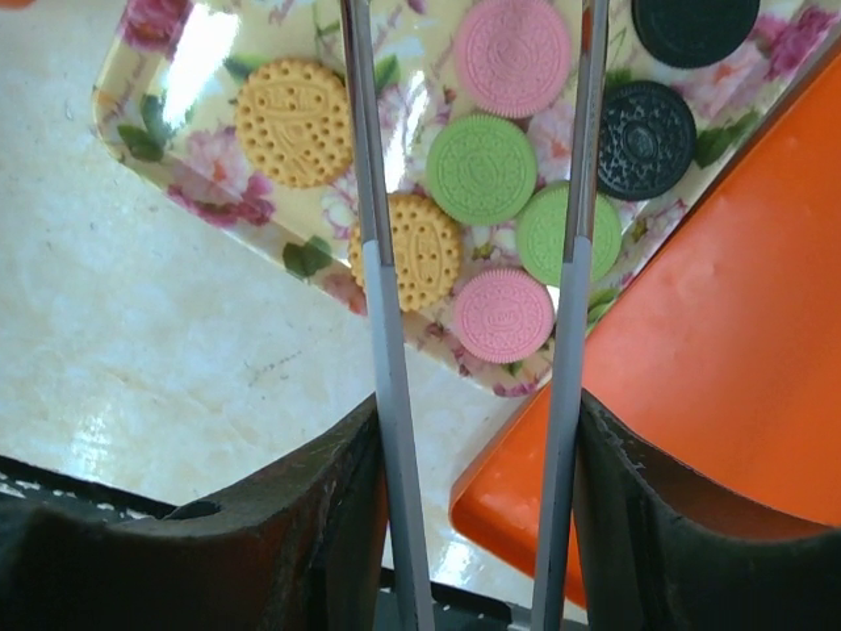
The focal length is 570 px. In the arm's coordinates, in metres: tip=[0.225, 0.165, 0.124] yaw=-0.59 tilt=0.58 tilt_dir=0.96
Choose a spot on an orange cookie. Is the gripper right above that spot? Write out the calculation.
Orange cookie: pixel (291, 105)
Going straight down, the gripper lands at: (483, 298)
Error right in the picture ≈ -0.075 m
Error up in the picture ≈ 0.078 m
Picture right, in the arm's axes = (cos(yaw), sin(yaw)) = (cos(-0.59), sin(-0.59)) = (0.831, -0.556)
Picture up, in the arm's axes = (-sin(yaw), cos(yaw)) = (0.556, 0.831)
Move = error right * picture right + error up * picture up = -0.075 * (0.831, -0.556) + 0.078 * (0.556, 0.831) = (-0.019, 0.107) m
Target = tip + move = (0.225, 0.165) + (-0.019, 0.107) = (0.206, 0.272) m
Length of the move = sqrt((-0.019)^2 + 0.107^2) = 0.109 m
Lined up (within 0.02 m)? 0.109 >= 0.02, so no
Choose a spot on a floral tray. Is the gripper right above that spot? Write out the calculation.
Floral tray: pixel (189, 46)
Going straight down, the gripper lands at: (483, 298)
Error right in the picture ≈ -0.114 m
Error up in the picture ≈ 0.099 m
Picture right, in the arm's axes = (cos(yaw), sin(yaw)) = (cos(-0.59), sin(-0.59)) = (0.831, -0.556)
Picture up, in the arm's axes = (-sin(yaw), cos(yaw)) = (0.556, 0.831)
Move = error right * picture right + error up * picture up = -0.114 * (0.831, -0.556) + 0.099 * (0.556, 0.831) = (-0.040, 0.146) m
Target = tip + move = (0.225, 0.165) + (-0.040, 0.146) = (0.185, 0.311) m
Length of the move = sqrt((-0.040)^2 + 0.146^2) = 0.151 m
Lined up (within 0.02 m)? 0.151 >= 0.02, so no
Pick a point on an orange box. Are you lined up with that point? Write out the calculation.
Orange box: pixel (820, 351)
Going straight down, the gripper lands at: (483, 298)
Error right in the picture ≈ 0.160 m
Error up in the picture ≈ -0.027 m
Picture right, in the arm's axes = (cos(yaw), sin(yaw)) = (cos(-0.59), sin(-0.59)) = (0.831, -0.556)
Picture up, in the arm's axes = (-sin(yaw), cos(yaw)) = (0.556, 0.831)
Move = error right * picture right + error up * picture up = 0.160 * (0.831, -0.556) + (-0.027) * (0.556, 0.831) = (0.118, -0.111) m
Target = tip + move = (0.225, 0.165) + (0.118, -0.111) = (0.343, 0.054) m
Length of the move = sqrt(0.118^2 + (-0.111)^2) = 0.162 m
Lined up (within 0.02 m)? 0.162 >= 0.02, so no
